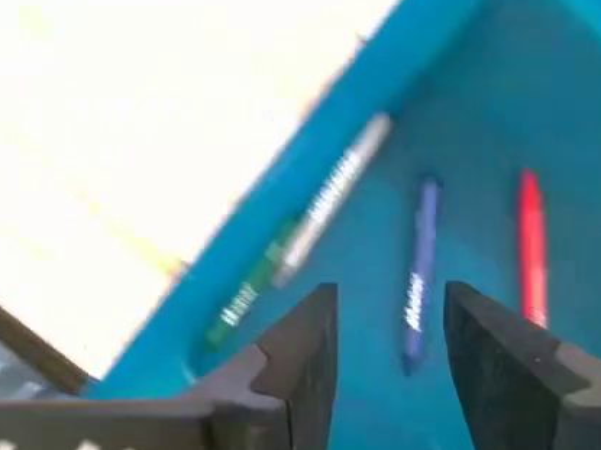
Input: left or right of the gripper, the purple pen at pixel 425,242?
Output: right
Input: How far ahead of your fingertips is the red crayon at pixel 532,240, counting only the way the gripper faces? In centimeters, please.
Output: 7 centimeters
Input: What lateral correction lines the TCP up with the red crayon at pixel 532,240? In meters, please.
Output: right 0.06 meters
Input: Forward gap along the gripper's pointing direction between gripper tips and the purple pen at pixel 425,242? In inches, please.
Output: 3 inches
